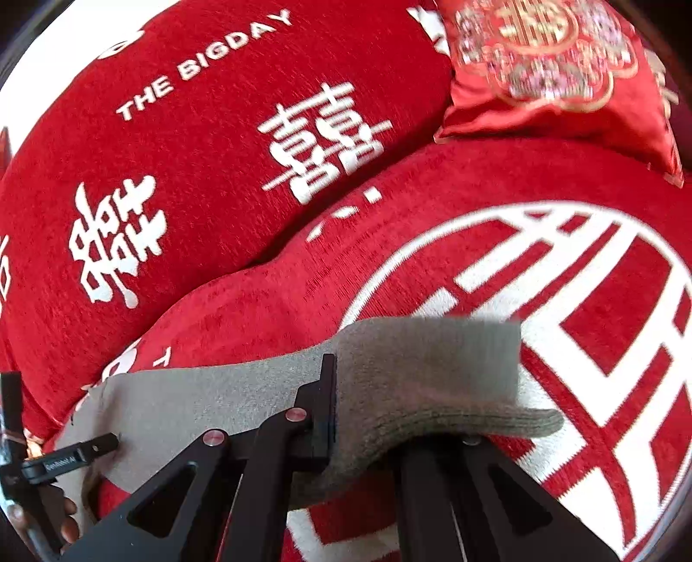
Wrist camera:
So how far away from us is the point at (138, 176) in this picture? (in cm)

27.3 centimeters.

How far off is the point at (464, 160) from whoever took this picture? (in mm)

276 millimeters.

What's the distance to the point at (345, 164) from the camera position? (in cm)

33.8 centimeters.

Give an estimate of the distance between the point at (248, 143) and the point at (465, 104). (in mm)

339 millimeters.

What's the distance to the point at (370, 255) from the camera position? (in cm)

22.6 centimeters.

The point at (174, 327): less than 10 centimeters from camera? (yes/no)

No.

